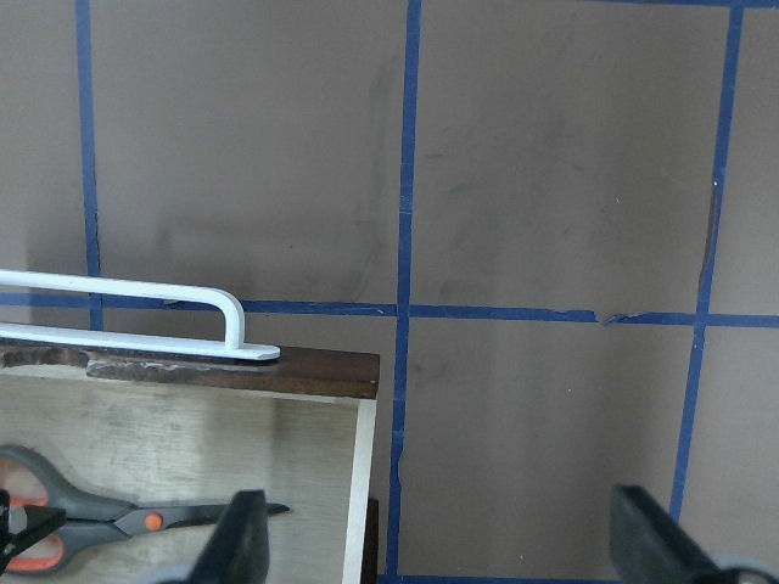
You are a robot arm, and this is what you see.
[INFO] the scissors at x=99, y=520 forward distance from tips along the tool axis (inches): 6.6
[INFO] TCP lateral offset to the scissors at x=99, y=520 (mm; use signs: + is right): -187
